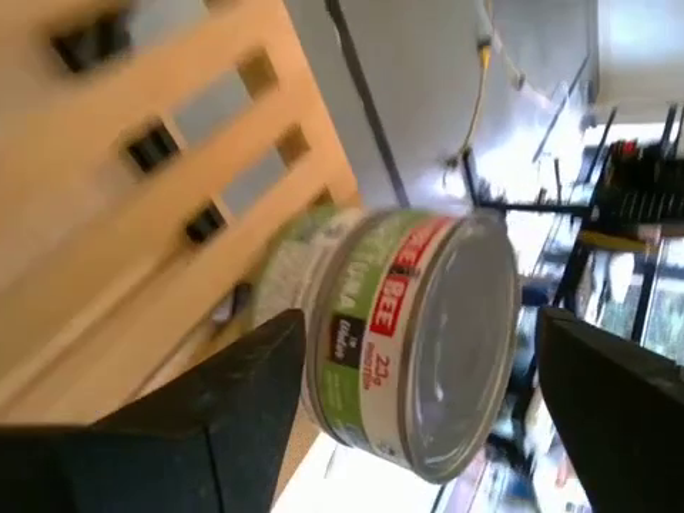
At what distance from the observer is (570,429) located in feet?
0.278

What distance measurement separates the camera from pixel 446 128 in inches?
89.57

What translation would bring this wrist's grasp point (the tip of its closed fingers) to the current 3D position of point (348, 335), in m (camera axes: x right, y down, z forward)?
(-0.015, 0.002, 0.011)

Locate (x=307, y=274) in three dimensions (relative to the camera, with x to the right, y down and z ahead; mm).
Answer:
(-10, 5, 131)

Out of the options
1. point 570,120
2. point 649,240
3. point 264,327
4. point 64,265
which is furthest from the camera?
point 570,120

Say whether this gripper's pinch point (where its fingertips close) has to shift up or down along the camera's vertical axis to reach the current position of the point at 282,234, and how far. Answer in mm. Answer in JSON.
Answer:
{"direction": "up", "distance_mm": 25}

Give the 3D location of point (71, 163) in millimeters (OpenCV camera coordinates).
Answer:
(-63, -22, 112)

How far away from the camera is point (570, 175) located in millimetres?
3684

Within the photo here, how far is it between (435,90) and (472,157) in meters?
0.519

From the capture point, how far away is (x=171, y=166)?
0.135m

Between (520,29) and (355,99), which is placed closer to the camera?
(355,99)

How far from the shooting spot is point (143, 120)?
0.402 ft

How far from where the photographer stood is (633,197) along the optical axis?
1735 millimetres

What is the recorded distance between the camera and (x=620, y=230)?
1677 millimetres

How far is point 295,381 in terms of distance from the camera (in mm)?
98

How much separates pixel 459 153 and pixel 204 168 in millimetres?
2425

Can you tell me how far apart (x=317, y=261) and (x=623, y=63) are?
4.635 metres

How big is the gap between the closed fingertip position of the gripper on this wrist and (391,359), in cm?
1.0

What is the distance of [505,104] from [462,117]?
0.557 meters

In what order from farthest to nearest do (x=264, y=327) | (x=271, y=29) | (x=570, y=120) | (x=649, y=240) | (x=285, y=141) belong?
(x=570, y=120), (x=649, y=240), (x=285, y=141), (x=271, y=29), (x=264, y=327)

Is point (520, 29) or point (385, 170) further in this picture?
point (520, 29)

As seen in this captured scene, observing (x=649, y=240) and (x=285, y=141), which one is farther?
(x=649, y=240)

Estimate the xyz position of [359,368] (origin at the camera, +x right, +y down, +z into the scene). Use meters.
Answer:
(0.005, 0.028, 0.118)

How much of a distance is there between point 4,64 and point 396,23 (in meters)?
1.870

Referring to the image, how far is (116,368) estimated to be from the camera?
0.416ft

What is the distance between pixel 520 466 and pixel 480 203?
1608 mm

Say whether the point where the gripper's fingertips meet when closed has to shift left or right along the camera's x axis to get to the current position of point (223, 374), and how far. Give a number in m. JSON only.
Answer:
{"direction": "left", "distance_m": 0.035}
